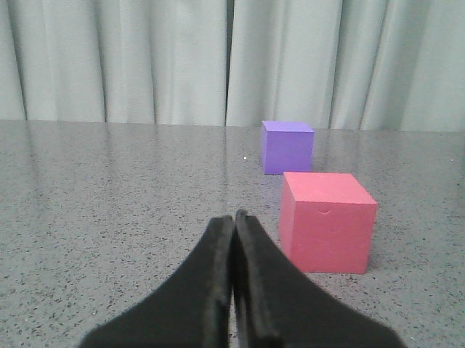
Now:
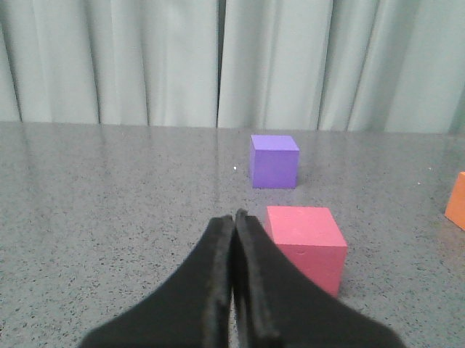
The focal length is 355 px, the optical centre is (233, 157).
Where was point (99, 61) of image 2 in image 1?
[107, 59]
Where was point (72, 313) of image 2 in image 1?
[66, 281]
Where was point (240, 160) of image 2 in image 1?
[251, 152]
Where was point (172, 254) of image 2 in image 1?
[179, 229]
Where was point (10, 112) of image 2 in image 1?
[16, 111]
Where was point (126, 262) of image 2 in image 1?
[129, 235]
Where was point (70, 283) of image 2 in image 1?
[66, 254]
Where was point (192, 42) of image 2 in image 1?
[201, 39]
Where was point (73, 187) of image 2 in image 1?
[75, 172]
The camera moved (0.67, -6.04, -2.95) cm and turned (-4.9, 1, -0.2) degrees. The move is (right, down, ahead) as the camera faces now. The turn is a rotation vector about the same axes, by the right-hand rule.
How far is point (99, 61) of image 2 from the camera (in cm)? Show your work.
Same point in image 1: (107, 59)
Lens distortion: small
Corrected for the turn = (107, 59) rotated by (4.9, -1, 0.2) degrees = (97, 24)
Disparity in y = 24 − 61 = -37 px
Pixels from centre = 24 − 157 = -133 px
Depth = (focal length × move down − pixels from centre × move ahead) / disparity = (355 × (-6.04) − (-133) × (-2.95)) / (-37) = (-2144.2 − 392.35) / (-37) = -2536.55 / (-37) = 68.6 cm
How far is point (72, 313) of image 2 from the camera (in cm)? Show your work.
Same point in image 1: (66, 281)
Lens distortion: small
Corrected for the turn = (66, 281) rotated by (4.9, -1, 0.2) degrees = (62, 248)
Disparity in y = 248 − 313 = -65 px
Pixels from centre = 248 − 157 = 91 px
Depth = (focal length × move down − pixels from centre × move ahead) / disparity = (355 × (-6.04) − 91 × (-2.95)) / (-65) = (-2144.2 − (-268.45)) / (-65) = -1875.75 / (-65) = 28.9 cm
